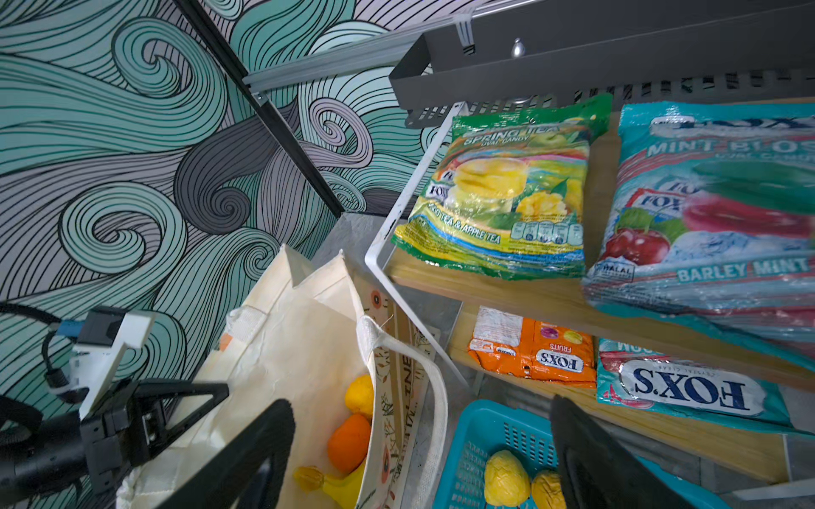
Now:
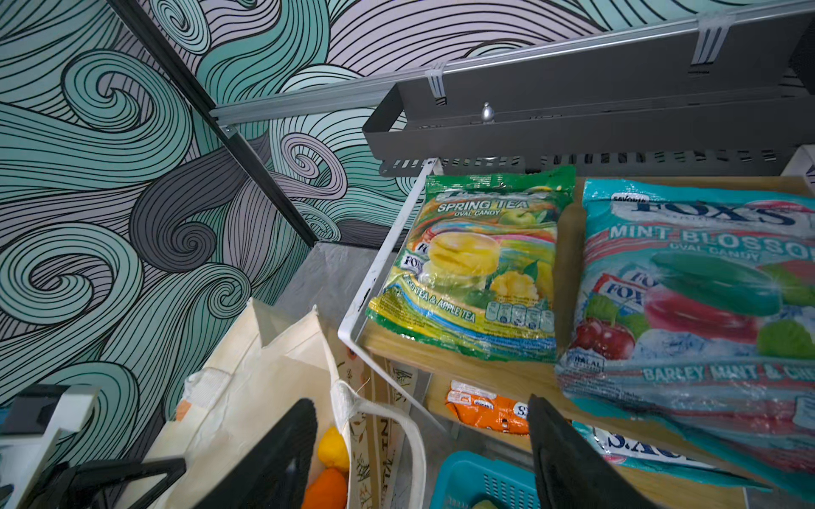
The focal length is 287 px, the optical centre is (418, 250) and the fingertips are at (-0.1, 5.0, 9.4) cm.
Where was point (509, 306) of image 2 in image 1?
[535, 224]
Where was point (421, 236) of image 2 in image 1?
[447, 166]
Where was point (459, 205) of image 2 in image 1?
[486, 137]
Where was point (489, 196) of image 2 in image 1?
[517, 126]
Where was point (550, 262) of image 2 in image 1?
[581, 179]
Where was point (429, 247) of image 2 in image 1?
[455, 174]
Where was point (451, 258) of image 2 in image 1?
[477, 182]
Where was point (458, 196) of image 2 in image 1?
[485, 130]
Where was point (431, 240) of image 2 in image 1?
[457, 168]
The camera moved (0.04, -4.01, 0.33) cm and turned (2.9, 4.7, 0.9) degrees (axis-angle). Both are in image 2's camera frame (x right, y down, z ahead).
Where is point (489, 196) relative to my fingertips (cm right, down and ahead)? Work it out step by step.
In image 1: (517, 126)
Lens distortion: small, but non-square pixels can throw off triangulation
Estimated depth ≈ 23.4 cm
Right of the camera ≈ 5.8 cm
Down from the camera ≈ -4.1 cm
From the fingertips = (right, down, depth) − fingertips = (5.8, -4.1, 23.4) − (-0.1, 5.0, 9.4) = (5.9, -9.1, 14.0) cm
Between the fingers? no
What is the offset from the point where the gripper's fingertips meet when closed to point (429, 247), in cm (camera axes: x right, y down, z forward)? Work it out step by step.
In image 1: (455, 174)
Lens distortion: small, but non-square pixels can throw off triangulation
Estimated depth ≈ 21.1 cm
Right of the camera = (x − centre x) × depth / focal length = (429 − 418) × 21.1 / 287 = 0.8 cm
Down from the camera = (y − centre y) × depth / focal length = (247 − 250) × 21.1 / 287 = -0.2 cm
From the fingertips = (right, down, depth) − fingertips = (0.8, -0.2, 21.1) − (-0.1, 5.0, 9.4) = (0.9, -5.2, 11.7) cm
Between the fingers? no
